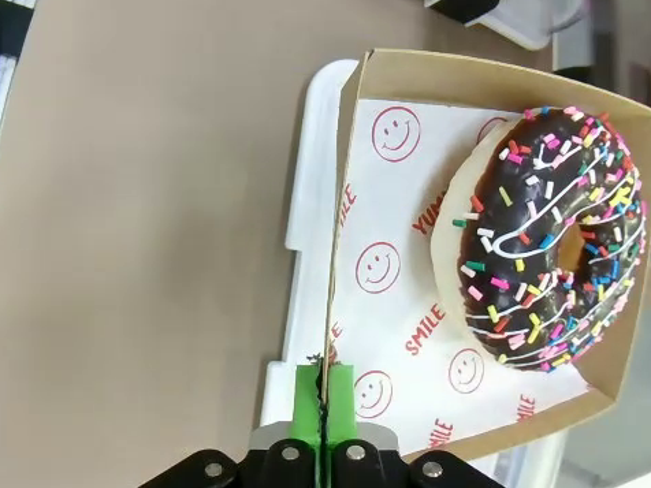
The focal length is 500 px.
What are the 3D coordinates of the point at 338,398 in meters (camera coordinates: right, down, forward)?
(0.004, 0.042, 0.131)

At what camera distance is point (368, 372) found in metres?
0.169

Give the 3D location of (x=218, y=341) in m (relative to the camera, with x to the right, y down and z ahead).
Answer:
(-0.094, 0.085, 0.419)

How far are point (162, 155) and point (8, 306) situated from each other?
0.590 ft

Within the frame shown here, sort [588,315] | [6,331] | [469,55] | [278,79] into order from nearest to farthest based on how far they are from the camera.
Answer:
[588,315]
[6,331]
[278,79]
[469,55]

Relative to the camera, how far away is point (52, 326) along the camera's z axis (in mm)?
357

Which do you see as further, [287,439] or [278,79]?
[278,79]

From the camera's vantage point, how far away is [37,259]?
35.0 centimetres

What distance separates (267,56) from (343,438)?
0.383 meters

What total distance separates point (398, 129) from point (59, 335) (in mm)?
331

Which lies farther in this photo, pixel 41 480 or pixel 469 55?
pixel 469 55

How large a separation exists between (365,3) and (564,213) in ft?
1.295

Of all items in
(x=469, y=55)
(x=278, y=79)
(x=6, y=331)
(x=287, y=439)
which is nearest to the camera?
(x=287, y=439)

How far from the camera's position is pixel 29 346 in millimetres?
348

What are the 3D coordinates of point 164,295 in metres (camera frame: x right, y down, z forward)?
(-0.134, 0.043, 0.397)

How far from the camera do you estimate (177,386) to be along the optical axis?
15.90 inches

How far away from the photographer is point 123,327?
15.08 inches

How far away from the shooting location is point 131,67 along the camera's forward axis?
14.78 inches

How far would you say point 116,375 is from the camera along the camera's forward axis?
38.1 centimetres

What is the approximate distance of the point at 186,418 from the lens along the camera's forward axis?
1.338ft

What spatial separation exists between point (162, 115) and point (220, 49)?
80 millimetres

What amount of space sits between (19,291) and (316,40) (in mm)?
347

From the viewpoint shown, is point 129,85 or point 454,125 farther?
point 129,85
